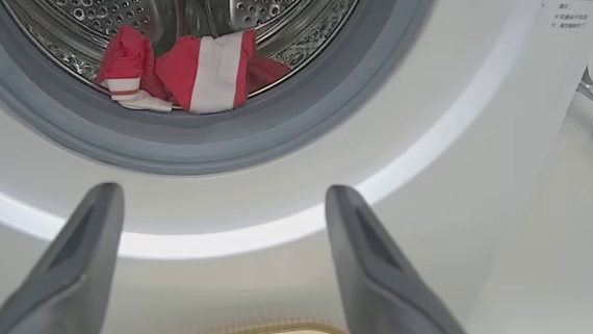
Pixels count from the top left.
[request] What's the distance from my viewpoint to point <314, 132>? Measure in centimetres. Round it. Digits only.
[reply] 38
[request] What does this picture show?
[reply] A gripper's two grey fingers are in front of a white front-loading washing machine with red and white fabric items in its drum opening.
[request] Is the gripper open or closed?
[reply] It is open.
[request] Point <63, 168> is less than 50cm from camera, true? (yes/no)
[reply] yes
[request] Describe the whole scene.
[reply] A white front-loading washing machine fills most of the view, with its round opening and grey rubber seal at the top. Red and white cloth items lie at the bottom of the metal drum. Two grey gripper fingers reach up from the lower part of the picture, and part of a light-coloured rim shows at the bottom edge between them.
